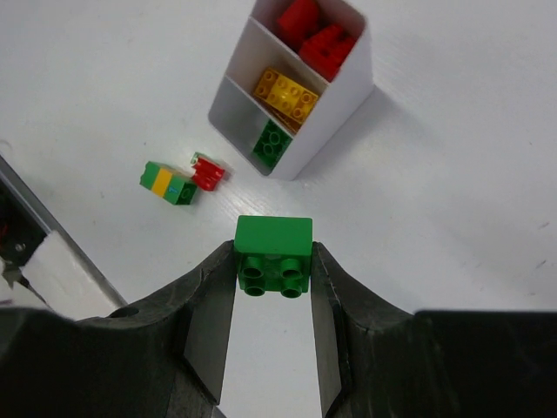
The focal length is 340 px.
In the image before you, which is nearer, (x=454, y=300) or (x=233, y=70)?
(x=233, y=70)

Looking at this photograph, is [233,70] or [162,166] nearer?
[233,70]

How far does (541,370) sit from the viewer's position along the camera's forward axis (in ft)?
0.099

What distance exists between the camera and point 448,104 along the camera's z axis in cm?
34.0

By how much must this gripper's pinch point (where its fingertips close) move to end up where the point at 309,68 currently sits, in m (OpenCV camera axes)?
(0.024, -0.127, 0.117)

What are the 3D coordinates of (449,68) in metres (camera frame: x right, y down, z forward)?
(0.164, -0.139, 0.339)

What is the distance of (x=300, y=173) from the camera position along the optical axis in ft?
1.269

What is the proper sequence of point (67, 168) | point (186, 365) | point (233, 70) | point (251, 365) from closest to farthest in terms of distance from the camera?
point (186, 365) < point (233, 70) < point (251, 365) < point (67, 168)

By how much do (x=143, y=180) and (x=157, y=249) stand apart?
0.305ft

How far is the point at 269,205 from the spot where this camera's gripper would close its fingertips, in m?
0.250

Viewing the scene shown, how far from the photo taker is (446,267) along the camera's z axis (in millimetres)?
342

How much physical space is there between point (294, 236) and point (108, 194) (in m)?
0.415

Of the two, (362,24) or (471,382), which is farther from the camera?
(362,24)

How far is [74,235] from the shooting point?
0.487 meters

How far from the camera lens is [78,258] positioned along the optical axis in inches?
19.04

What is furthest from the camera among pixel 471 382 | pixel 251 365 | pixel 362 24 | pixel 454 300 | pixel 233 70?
pixel 251 365

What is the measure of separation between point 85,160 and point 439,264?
1.560 feet

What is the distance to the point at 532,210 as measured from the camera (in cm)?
31.9

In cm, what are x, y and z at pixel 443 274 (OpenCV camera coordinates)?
(15.9, 6.8, 34.3)

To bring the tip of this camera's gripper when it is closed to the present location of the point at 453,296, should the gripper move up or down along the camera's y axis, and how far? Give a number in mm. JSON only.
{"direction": "down", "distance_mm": 71}

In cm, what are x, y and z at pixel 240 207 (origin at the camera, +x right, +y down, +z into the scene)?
(-5.4, 0.1, 40.9)

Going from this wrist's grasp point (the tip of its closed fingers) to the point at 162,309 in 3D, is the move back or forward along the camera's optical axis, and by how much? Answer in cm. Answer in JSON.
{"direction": "back", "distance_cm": 7.2}

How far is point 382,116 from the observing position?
0.359 metres

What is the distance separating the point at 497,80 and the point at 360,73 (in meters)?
0.145

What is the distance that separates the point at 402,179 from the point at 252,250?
26.1 cm

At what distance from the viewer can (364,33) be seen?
0.236m

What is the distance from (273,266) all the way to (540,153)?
0.311 m
